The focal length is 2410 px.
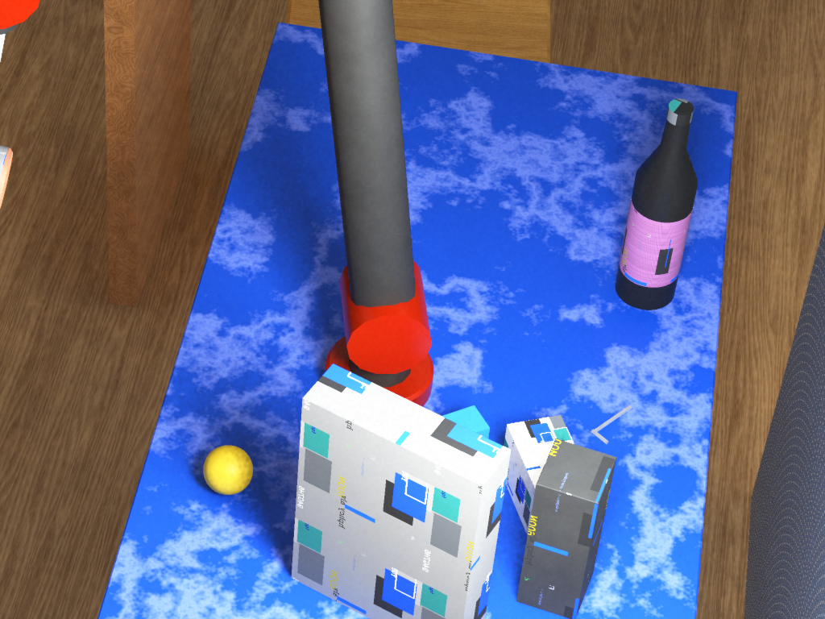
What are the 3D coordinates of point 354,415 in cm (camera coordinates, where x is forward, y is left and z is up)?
(245.5, 6.0, -10.8)

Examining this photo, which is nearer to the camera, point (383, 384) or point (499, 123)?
point (383, 384)

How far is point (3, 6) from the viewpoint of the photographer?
2.380 m

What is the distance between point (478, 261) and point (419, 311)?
1.024ft

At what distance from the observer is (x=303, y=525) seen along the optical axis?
2603 mm

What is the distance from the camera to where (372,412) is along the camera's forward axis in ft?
8.071

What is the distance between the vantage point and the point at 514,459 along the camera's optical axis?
274.7 cm

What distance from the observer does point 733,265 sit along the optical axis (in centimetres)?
431.9

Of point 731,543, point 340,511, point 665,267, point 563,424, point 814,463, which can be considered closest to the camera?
point 340,511

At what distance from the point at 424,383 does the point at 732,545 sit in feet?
3.793

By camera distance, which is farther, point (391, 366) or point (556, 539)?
point (391, 366)

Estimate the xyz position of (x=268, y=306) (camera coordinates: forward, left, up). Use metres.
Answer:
(2.974, 0.178, 0.003)

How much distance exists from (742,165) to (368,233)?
1974 mm

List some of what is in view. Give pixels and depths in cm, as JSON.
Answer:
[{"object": "ball", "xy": [228, 470], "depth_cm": 271.6}, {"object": "hex key", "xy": [607, 423], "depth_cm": 287.2}]

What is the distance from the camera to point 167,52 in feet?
13.238

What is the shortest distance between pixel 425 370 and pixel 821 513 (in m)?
0.557

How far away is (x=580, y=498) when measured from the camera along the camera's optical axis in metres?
2.527

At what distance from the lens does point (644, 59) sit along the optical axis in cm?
471.8
